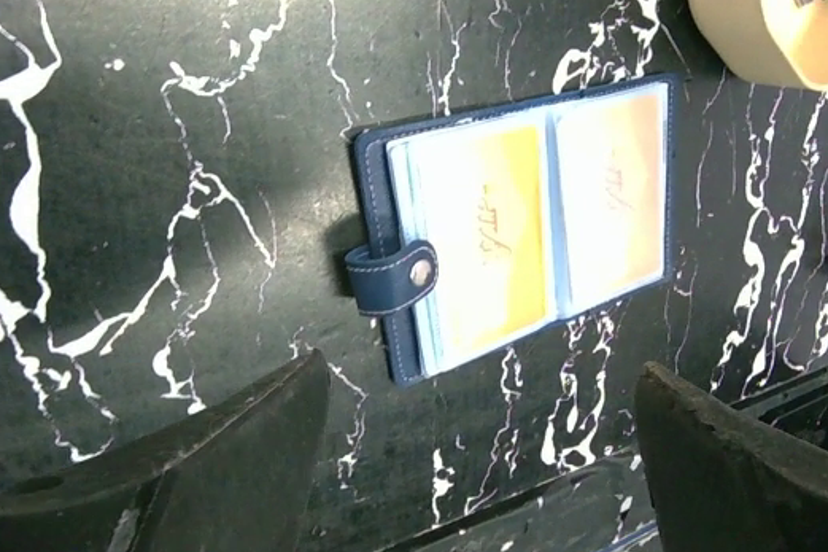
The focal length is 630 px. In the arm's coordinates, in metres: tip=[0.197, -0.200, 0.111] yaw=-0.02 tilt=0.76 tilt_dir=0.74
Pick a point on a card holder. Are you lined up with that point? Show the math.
Card holder: at (517, 215)
Where the gripper would land, going straight down: (347, 272)
Gap right in the picture ≈ 0.074 m
Gap up in the picture ≈ 0.008 m
Picture right, in the arm's axes = (cos(yaw), sin(yaw)) = (cos(-0.02), sin(-0.02)) = (1.000, -0.020)
Picture up, in the arm's axes = (-sin(yaw), cos(yaw)) = (0.020, 1.000)
Move = gap right · picture right + gap up · picture up = 0.074 · (1.000, -0.020) + 0.008 · (0.020, 1.000) = (0.074, 0.007) m
New position = tip + move = (0.197, -0.200) + (0.074, 0.007) = (0.271, -0.193) m
Length of the move = √(0.074² + 0.007²) = 0.074 m
Lined up (within 0.02 m)? 0.074 ≥ 0.02, so no
